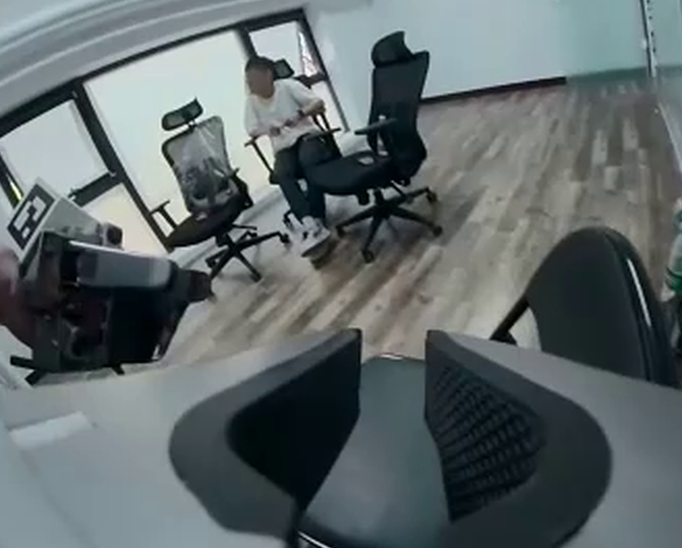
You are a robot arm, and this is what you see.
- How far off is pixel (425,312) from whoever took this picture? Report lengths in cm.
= 129.7
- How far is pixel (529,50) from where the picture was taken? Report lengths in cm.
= 234.7
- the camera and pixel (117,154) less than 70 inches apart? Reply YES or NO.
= NO.
